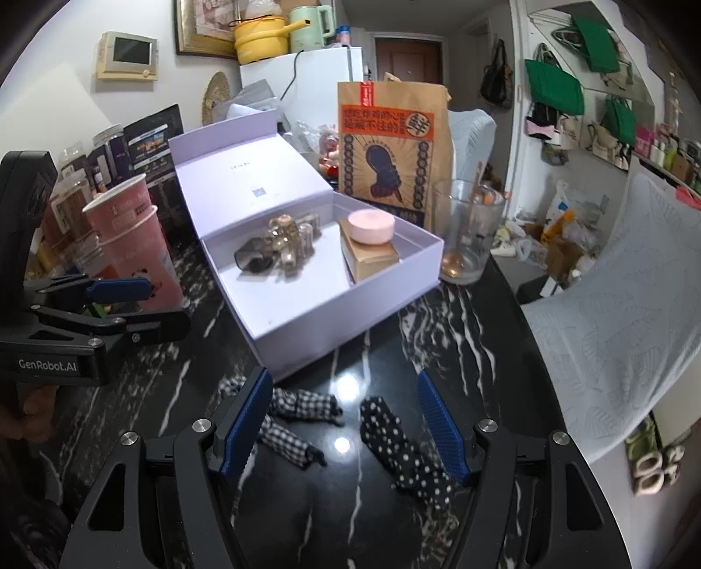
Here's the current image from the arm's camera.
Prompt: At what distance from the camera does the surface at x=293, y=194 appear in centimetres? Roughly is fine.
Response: Around 39 cm.

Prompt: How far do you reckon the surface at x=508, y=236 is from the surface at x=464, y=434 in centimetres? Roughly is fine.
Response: Around 202 cm.

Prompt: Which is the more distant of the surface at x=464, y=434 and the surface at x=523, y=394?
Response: The surface at x=523, y=394.

